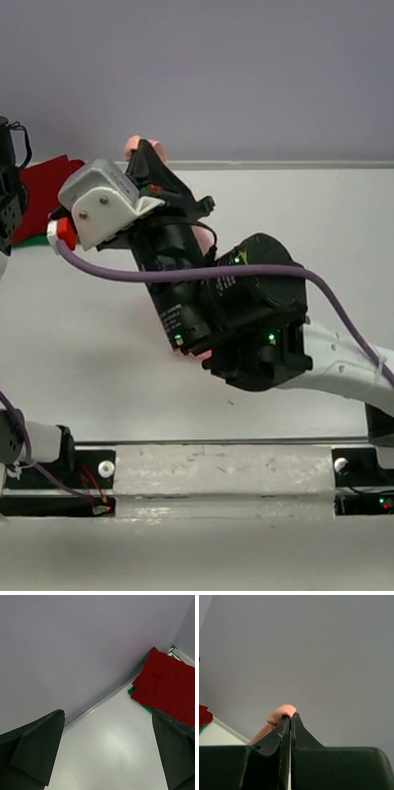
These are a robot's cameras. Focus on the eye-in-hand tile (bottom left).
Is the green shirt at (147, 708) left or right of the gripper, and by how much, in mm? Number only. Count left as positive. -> -116
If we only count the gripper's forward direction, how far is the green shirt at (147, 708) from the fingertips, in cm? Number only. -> 21.2
